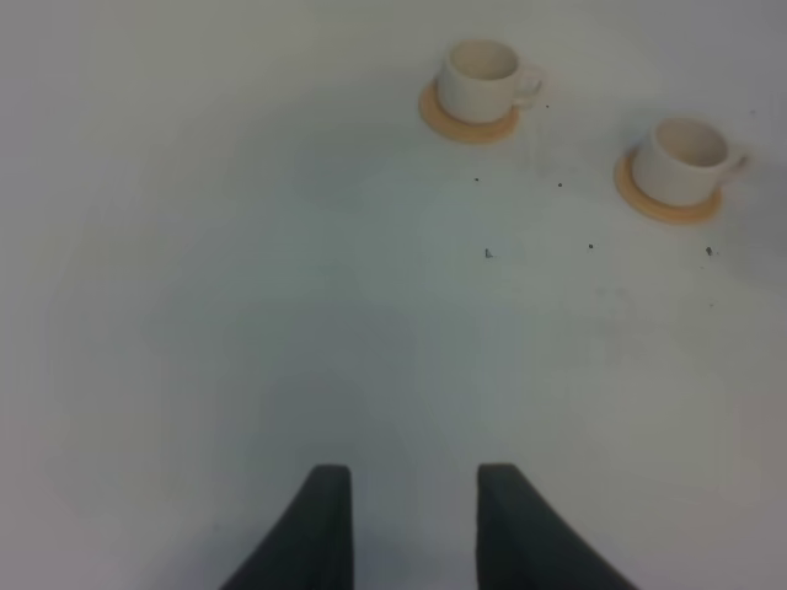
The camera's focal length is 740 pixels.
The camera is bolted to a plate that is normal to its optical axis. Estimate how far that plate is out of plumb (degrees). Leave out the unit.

52

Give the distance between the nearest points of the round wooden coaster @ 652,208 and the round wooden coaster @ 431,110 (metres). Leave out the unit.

0.073

